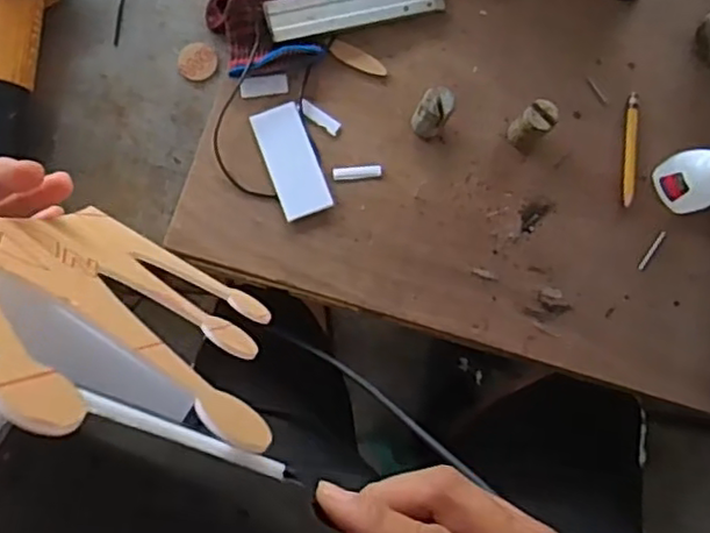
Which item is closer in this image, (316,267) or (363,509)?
(363,509)

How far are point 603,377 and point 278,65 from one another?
1.161 feet

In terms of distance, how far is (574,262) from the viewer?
576mm

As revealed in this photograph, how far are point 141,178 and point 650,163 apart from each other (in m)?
0.413

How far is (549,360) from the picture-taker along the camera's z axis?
0.563m

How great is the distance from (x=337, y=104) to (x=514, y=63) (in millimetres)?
154

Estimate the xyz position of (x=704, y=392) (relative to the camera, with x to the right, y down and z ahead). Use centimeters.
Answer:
(26.5, 9.3, 56.5)

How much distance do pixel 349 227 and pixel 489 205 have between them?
0.115 meters

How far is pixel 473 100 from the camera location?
0.587 m

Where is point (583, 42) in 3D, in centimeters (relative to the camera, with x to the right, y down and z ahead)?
(19.5, -19.3, 60.0)

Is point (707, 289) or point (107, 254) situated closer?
point (107, 254)

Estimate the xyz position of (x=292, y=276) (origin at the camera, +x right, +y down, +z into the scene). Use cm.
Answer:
(-5.0, 0.6, 55.6)

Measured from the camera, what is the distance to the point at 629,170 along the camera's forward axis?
1.903 ft

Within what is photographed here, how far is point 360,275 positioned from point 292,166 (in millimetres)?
101

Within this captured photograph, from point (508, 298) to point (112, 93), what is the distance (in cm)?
36.5

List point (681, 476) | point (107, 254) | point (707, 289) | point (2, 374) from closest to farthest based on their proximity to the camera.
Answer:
point (2, 374) → point (107, 254) → point (707, 289) → point (681, 476)

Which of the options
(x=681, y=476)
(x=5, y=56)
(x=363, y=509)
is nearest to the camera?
(x=363, y=509)

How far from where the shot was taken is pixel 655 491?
1345 millimetres

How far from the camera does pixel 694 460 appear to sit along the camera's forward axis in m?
1.311

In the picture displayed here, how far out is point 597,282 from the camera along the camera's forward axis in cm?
57.5

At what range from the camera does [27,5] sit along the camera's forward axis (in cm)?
52.9

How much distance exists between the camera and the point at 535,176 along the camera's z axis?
58.4 centimetres
